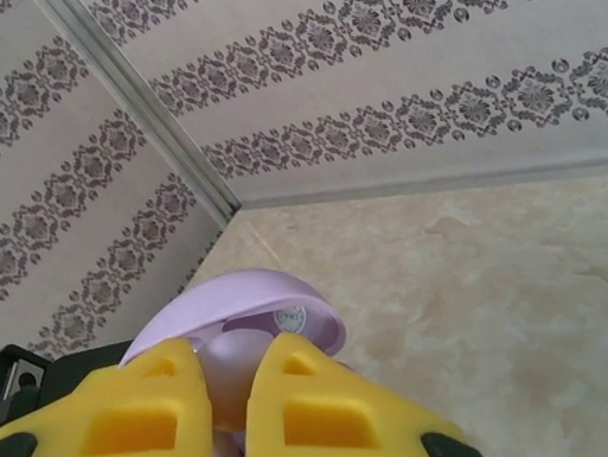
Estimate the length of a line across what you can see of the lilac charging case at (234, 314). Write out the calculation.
True size ≈ 3.7 cm
Endpoints: (152, 319), (333, 309)
Size in the image = √((333 − 152)² + (319 − 309)²) = 181 px
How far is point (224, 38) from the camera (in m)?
0.682
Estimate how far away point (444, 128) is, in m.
0.600
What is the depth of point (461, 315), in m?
0.470
